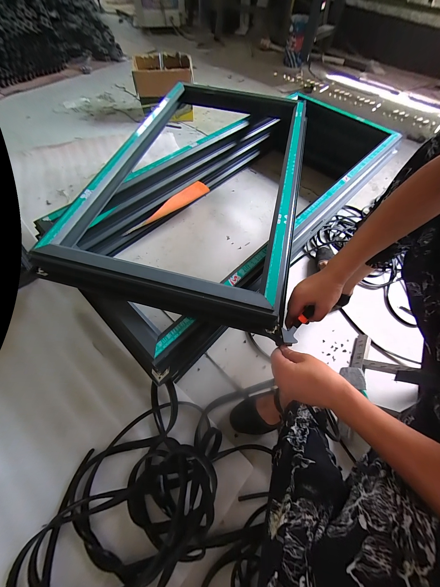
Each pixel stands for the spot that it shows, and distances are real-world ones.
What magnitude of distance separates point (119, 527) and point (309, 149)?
1516 mm

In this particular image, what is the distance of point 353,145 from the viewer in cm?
101.1

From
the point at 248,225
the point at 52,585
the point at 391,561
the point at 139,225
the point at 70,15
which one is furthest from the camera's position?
the point at 70,15

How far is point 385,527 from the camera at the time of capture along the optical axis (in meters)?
0.214

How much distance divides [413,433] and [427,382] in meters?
0.164

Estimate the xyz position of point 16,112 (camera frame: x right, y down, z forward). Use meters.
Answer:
(-1.231, -1.092, 1.235)

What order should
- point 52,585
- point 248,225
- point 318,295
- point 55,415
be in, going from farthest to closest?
point 248,225, point 55,415, point 52,585, point 318,295

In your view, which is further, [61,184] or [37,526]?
[61,184]

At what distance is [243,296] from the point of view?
0.394 m

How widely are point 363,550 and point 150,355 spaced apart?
0.367 meters

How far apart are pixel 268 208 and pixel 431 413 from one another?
91.4 cm

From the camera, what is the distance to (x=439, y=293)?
375mm

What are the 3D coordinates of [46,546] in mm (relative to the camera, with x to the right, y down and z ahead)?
(-377, 548, 443)

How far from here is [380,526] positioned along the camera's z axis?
0.706 ft

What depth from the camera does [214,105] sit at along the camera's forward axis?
871mm

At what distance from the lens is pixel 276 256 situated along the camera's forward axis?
0.444m

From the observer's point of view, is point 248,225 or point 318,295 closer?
point 318,295

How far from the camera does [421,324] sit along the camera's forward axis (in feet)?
1.327

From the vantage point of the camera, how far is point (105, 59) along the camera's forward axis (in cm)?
176.5

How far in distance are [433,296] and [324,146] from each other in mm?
967

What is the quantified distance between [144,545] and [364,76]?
3129 mm

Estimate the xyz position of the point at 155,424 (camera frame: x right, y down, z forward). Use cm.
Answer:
(-17.0, 34.7, 54.3)

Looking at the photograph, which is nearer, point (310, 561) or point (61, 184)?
point (310, 561)
